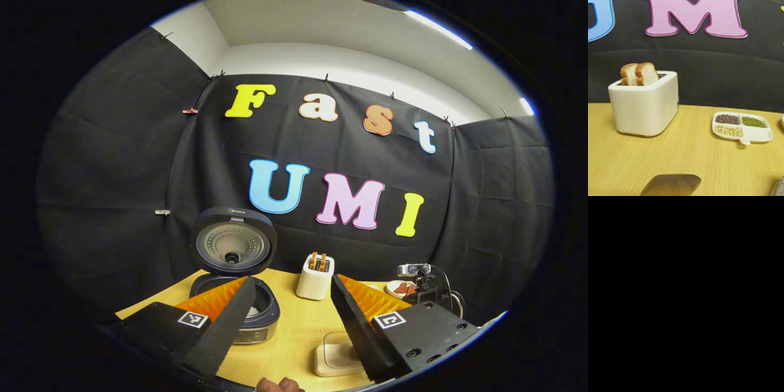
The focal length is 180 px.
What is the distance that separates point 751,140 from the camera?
1.365 feet

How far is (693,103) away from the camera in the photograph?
2.391ft

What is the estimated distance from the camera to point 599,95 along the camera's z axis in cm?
75.5

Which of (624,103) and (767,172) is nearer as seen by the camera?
(767,172)

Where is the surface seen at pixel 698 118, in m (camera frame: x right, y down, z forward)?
(0.036, 0.068, 0.532)

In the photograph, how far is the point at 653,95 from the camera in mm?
398

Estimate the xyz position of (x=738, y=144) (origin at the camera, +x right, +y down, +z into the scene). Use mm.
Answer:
(130, 116, 410)

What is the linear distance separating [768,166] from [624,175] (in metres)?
0.302

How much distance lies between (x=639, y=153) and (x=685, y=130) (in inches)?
5.89

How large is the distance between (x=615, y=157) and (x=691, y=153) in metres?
0.166

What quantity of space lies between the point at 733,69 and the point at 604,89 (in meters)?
0.540

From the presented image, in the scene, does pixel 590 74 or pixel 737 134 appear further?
pixel 590 74

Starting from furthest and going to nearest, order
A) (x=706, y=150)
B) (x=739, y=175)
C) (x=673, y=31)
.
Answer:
(x=673, y=31) > (x=706, y=150) > (x=739, y=175)

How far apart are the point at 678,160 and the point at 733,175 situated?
0.117 metres

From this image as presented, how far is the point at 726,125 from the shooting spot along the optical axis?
0.477 metres

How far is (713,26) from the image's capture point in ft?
1.952

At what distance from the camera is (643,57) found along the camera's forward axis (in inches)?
26.42

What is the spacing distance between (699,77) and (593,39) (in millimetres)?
462

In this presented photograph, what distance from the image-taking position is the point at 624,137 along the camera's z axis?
0.421m

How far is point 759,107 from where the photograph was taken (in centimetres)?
70.1

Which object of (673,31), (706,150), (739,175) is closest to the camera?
(739,175)

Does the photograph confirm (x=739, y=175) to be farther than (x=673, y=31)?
No

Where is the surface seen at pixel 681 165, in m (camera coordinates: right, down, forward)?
(-0.007, 0.147, 0.331)
